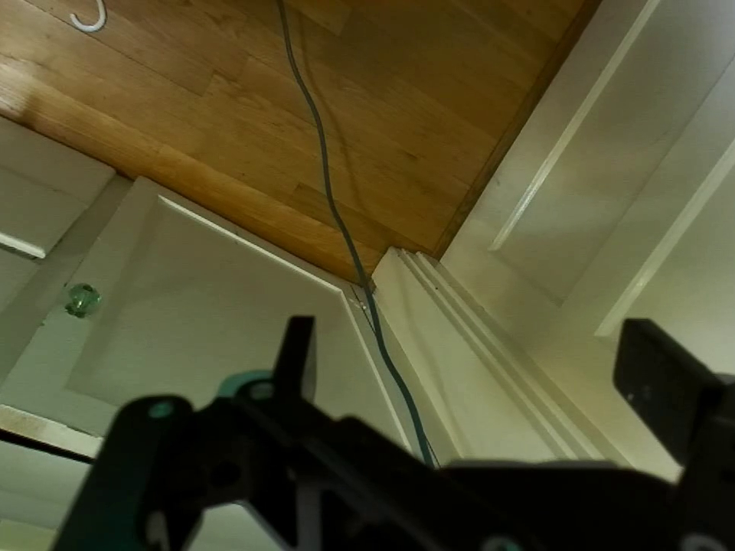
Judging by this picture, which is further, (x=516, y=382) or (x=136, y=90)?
(x=136, y=90)

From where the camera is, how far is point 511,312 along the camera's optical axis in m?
0.98

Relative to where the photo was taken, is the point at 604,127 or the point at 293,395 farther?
the point at 604,127

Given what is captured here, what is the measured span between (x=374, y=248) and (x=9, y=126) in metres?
0.74

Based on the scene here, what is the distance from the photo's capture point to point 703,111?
0.81 metres

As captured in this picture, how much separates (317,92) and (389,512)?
1.15 m

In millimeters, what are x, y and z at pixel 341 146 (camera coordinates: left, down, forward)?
(55, -275, 1199)

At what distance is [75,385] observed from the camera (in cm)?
46.2

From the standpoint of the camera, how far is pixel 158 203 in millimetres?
1034

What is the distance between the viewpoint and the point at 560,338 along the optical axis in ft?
2.78

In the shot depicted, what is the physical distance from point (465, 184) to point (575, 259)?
0.44 metres

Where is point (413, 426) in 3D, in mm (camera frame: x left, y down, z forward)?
(-61, 205, 760)

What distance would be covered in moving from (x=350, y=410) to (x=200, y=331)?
0.704ft

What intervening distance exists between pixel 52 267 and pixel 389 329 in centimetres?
63.4

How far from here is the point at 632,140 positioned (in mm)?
912

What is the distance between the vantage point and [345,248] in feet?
4.21

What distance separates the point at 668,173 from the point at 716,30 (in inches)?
9.76

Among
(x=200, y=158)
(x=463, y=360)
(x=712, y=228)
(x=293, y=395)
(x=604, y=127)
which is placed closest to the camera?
(x=293, y=395)

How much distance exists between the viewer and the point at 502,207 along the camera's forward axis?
1.16 metres

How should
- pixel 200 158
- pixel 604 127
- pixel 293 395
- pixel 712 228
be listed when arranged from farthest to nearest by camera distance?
pixel 200 158 > pixel 604 127 > pixel 712 228 > pixel 293 395

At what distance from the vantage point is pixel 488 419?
2.490 ft

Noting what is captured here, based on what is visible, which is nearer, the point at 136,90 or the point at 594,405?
the point at 594,405

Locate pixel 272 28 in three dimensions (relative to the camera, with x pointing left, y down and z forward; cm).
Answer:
(18.2, -47.4, 107.8)
